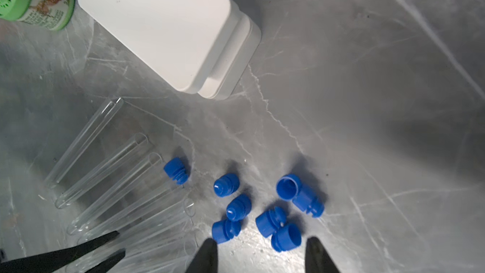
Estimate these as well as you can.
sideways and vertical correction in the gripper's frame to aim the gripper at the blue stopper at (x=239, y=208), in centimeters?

left: 1.2 cm / down: 5.4 cm

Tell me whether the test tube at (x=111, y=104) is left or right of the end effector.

left

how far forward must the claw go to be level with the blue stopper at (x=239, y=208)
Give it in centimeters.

7.2 cm

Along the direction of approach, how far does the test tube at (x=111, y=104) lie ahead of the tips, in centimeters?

17.5 cm

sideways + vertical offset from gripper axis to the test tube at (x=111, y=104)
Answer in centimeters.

left: 15.6 cm / down: 2.1 cm

